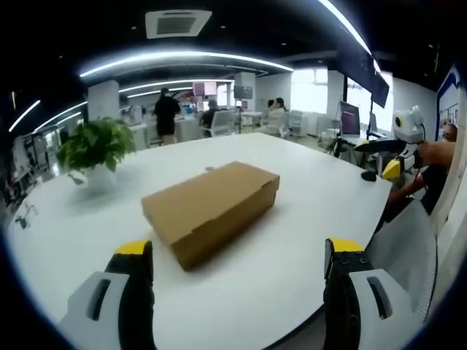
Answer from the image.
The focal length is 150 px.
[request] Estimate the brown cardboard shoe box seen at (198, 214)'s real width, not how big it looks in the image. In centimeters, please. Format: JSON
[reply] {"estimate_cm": 16.7}
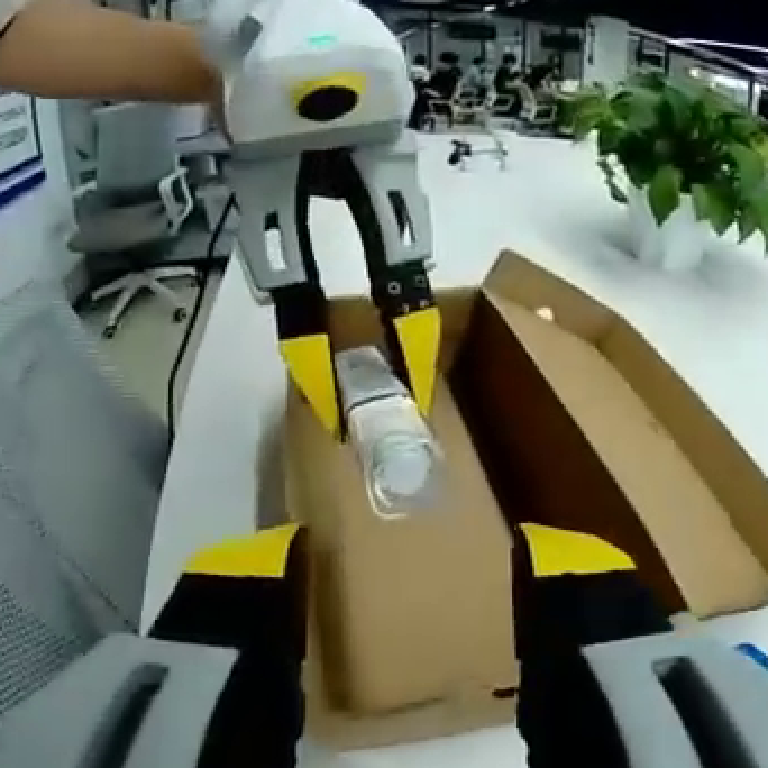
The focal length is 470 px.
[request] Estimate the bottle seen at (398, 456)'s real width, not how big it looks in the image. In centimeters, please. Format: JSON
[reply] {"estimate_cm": 2.6}
